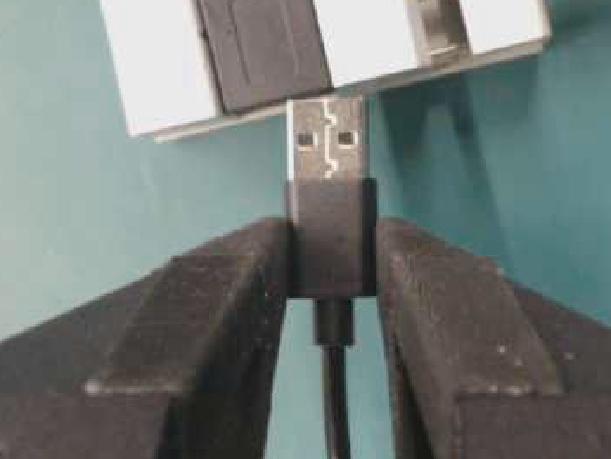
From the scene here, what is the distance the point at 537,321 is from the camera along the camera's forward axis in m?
0.103

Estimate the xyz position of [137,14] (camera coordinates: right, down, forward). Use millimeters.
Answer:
(-23, -30, 159)

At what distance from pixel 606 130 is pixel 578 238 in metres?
0.017

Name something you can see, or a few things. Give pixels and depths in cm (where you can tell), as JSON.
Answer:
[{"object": "female connector", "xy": [258, 18], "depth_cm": 15.7}, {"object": "USB cable", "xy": [340, 409]}]

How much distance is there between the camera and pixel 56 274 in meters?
0.186

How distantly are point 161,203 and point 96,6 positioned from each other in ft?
0.109

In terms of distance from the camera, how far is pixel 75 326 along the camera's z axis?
3.94 inches

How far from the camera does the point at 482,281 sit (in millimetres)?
117

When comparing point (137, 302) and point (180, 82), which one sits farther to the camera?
point (180, 82)

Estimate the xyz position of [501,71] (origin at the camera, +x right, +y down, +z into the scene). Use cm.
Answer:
(3.0, -2.4, 17.2)

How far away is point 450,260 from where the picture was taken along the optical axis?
0.411 ft

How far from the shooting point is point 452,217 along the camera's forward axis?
0.574ft

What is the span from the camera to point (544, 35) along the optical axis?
0.153 meters

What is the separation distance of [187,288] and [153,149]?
0.238 feet

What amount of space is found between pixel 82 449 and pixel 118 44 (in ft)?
0.306

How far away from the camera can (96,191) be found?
0.184 metres

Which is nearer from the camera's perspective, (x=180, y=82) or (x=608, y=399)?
(x=608, y=399)

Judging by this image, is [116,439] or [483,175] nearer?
[116,439]
